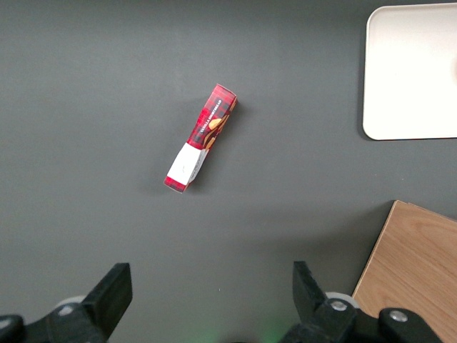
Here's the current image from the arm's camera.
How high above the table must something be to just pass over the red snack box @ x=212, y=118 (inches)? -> 4.4
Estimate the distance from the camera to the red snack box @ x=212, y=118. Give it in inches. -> 19.5
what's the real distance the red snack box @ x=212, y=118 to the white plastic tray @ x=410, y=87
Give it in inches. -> 17.0
